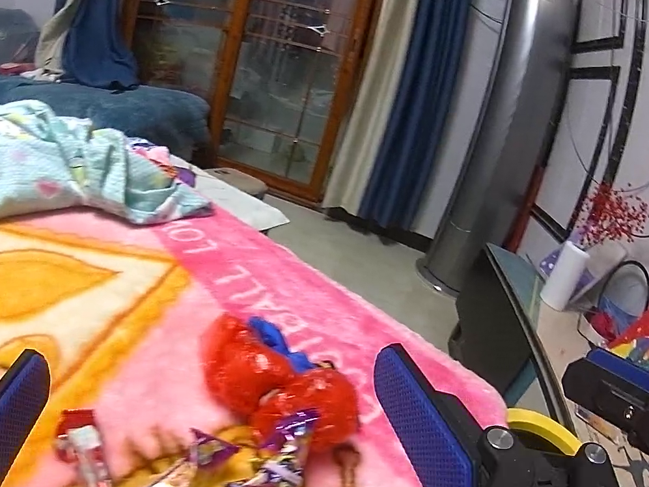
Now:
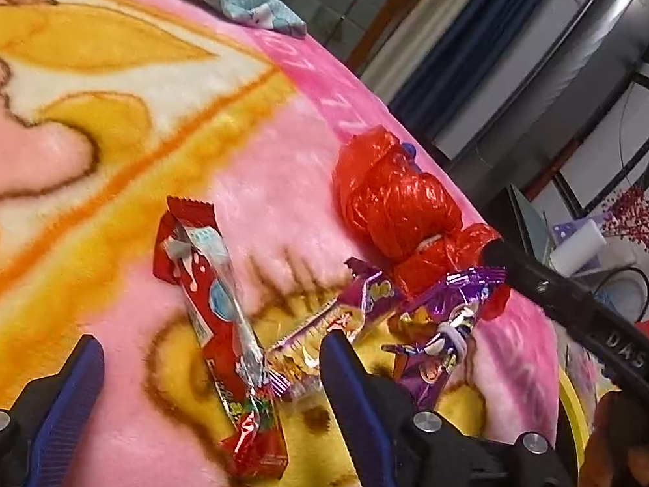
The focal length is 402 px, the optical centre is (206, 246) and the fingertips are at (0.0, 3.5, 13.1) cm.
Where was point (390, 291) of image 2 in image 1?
[221, 446]
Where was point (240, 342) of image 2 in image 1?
out of view
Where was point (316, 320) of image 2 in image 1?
[167, 474]
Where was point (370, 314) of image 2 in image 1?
[206, 465]
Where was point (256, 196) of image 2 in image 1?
[136, 392]
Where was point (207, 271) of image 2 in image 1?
[78, 455]
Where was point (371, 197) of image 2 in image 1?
[221, 373]
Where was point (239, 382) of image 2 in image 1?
out of view
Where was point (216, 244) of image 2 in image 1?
[91, 436]
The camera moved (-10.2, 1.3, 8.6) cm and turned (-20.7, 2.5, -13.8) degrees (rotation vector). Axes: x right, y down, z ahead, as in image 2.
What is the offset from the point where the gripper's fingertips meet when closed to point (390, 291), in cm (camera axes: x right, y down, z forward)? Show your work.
Same point in image 1: (221, 446)
Lens distortion: too large to triangulate
Estimated depth ≈ 16.3 cm
Right of the camera ≈ 8.1 cm
Down from the camera ≈ 2.0 cm
Offset = (right, down, depth) − fingertips = (8.1, 2.0, 16.3) − (0.0, 3.5, 13.1) = (8.1, -1.5, 3.2) cm
Would the fingertips close on that exact spot? no
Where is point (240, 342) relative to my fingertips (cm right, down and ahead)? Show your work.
Same point in image 1: out of view, so can't triangulate
Estimated depth ≈ 12.4 cm
Right of the camera = (x − centre x) × depth / focal length = (240 − 206) × 12.4 / 402 = 1.0 cm
Down from the camera = (y − centre y) × depth / focal length = (342 − 246) × 12.4 / 402 = 3.0 cm
Offset = (right, down, depth) − fingertips = (1.0, 3.0, 12.4) − (0.0, 3.5, 13.1) = (1.0, -0.5, -0.7) cm
Would the fingertips close on that exact spot? yes
